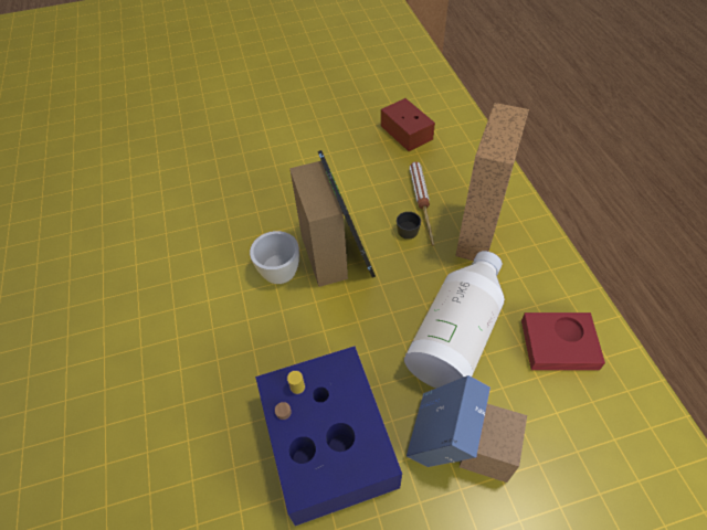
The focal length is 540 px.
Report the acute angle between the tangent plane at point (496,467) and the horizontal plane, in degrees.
around 90°

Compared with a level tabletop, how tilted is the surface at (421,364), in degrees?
around 90°

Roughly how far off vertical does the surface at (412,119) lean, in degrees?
around 88°

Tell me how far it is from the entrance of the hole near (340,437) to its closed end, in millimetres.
around 33 mm

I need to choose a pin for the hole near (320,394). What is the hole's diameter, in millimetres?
around 16 mm

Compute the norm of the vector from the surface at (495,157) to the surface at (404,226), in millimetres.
around 183 mm

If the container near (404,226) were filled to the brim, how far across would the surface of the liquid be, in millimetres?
around 29 mm

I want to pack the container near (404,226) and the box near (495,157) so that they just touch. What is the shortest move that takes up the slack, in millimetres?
around 51 mm

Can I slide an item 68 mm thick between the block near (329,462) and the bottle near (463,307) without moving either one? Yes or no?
no

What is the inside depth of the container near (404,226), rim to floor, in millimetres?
around 16 mm

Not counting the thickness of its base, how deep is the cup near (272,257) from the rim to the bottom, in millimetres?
around 34 mm

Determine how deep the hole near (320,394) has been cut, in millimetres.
around 28 mm

